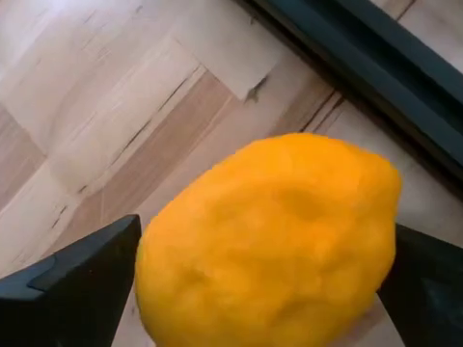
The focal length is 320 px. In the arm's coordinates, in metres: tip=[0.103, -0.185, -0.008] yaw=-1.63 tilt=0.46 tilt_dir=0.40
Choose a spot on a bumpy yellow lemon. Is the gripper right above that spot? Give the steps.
Bumpy yellow lemon: pixel (268, 240)
Going straight down, the gripper lands at: (256, 227)
Offset right in the image ≈ 0.008 m
Offset up in the image ≈ 0.001 m
Image right, in the arm's axes = (cos(yaw), sin(yaw)) = (cos(-1.63), sin(-1.63)) = (-0.059, -0.998)
Image up, in the arm's axes = (-sin(yaw), cos(yaw)) = (0.998, -0.059)
Move = offset right * image right + offset up * image up = 0.008 * (-0.059, -0.998) + 0.001 * (0.998, -0.059) = (0.001, -0.008) m
Target = tip + move = (0.103, -0.185) + (0.001, -0.008) = (0.104, -0.193) m
Distance to move = sqrt(0.001^2 + (-0.008)^2) = 0.008 m
Lined up (within 0.02 m)? 0.008 < 0.02, so yes
